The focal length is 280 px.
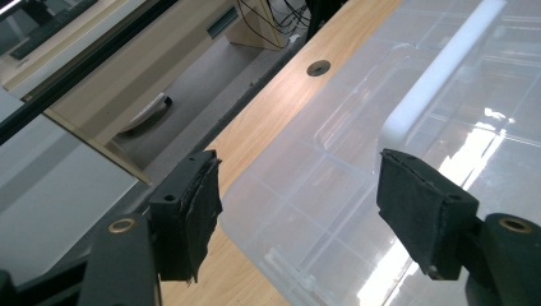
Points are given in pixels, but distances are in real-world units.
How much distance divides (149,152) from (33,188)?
61.8 cm

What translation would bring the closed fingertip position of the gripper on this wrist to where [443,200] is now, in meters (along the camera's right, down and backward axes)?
(0.034, 0.005, 0.044)

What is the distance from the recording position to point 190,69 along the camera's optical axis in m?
2.123

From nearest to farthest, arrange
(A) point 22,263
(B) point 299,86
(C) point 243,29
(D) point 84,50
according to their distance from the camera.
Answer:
1. (B) point 299,86
2. (D) point 84,50
3. (A) point 22,263
4. (C) point 243,29

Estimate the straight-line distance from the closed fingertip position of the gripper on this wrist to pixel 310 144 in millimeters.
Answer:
339

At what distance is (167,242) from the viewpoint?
72 mm

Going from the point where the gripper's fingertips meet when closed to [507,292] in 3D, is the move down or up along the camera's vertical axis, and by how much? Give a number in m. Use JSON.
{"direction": "down", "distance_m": 0.018}

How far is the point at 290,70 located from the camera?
0.591 m

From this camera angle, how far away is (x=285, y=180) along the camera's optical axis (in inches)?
16.78

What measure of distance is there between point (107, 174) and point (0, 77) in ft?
1.791

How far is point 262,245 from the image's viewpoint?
1.238 feet

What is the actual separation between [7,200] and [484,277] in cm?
153.9

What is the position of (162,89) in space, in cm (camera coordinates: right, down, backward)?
(-55.2, -32.1, -140.7)

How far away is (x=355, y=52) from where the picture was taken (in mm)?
534

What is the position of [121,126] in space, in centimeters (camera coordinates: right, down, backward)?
(-72.4, -12.6, -133.7)

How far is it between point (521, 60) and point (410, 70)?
0.137 metres

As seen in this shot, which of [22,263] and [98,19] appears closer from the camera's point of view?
[98,19]

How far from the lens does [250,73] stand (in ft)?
5.841

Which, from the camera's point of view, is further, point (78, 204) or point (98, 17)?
point (78, 204)

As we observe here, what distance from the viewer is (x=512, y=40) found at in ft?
1.324

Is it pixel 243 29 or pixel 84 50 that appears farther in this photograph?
pixel 243 29

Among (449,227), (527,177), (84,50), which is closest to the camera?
(449,227)

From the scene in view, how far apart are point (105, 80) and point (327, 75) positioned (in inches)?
43.42

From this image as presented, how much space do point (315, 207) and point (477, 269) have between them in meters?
0.319

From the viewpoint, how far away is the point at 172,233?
0.232 feet

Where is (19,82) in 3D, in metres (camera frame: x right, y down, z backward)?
(-0.934, -0.263, -1.022)

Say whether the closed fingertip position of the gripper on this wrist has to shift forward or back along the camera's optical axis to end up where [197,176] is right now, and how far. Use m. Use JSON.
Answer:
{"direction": "back", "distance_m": 0.030}
